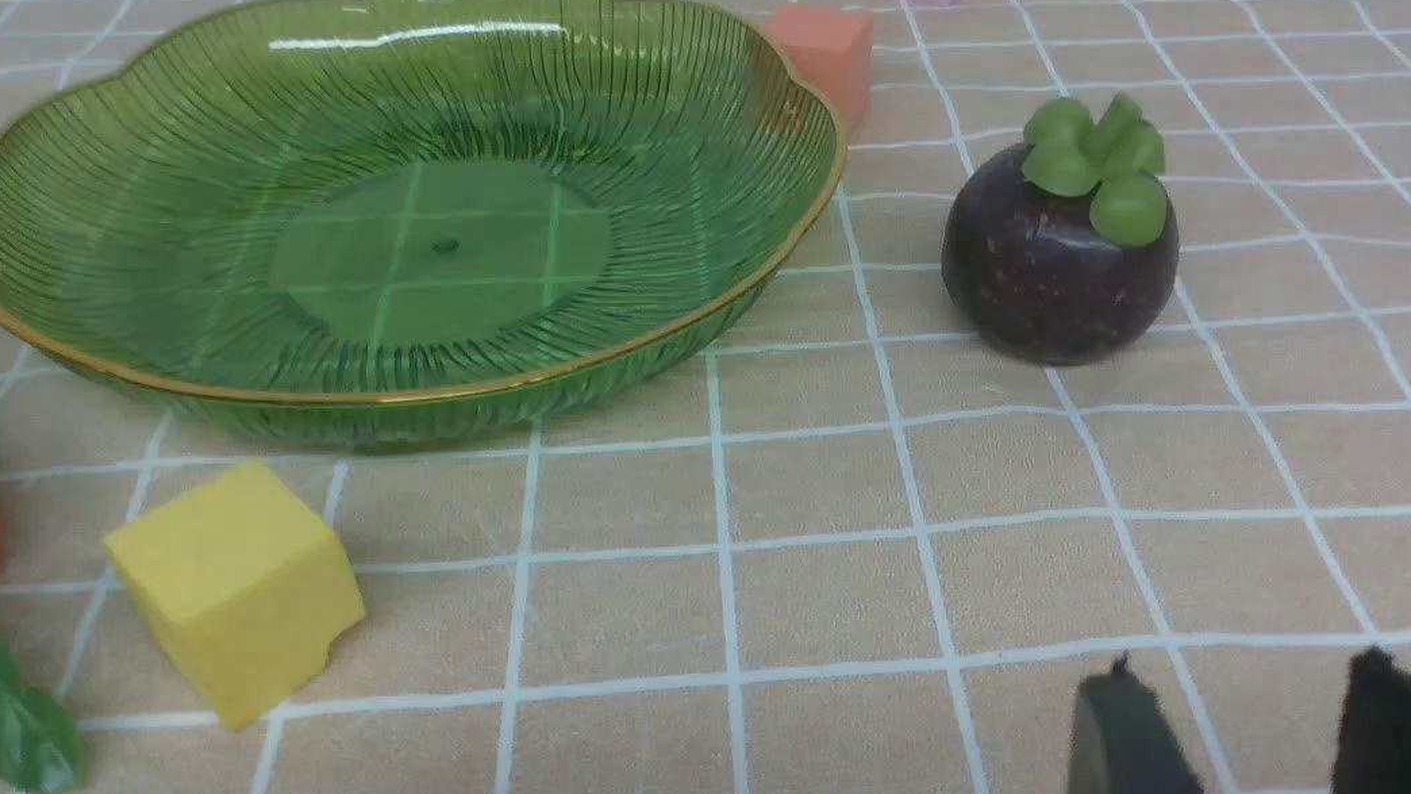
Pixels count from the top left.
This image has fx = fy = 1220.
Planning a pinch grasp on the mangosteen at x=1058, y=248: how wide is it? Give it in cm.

about 6.6 centimetres

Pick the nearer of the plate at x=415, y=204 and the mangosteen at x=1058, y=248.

the mangosteen

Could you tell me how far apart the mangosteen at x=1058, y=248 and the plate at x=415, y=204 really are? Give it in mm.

about 216 millimetres

